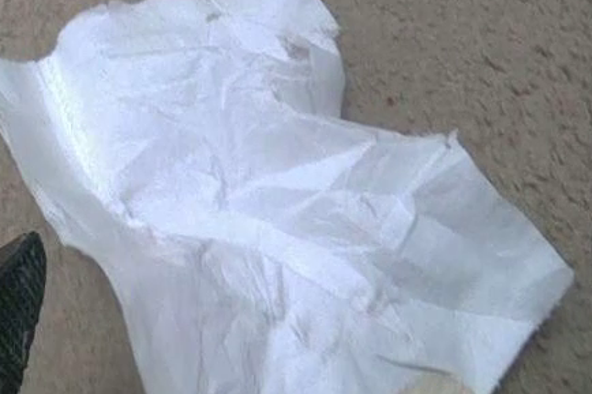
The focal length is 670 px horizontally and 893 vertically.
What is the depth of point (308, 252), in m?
0.18
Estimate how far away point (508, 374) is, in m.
0.18
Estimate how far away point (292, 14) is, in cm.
22.0
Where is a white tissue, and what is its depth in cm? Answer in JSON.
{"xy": [277, 273], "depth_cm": 18.0}
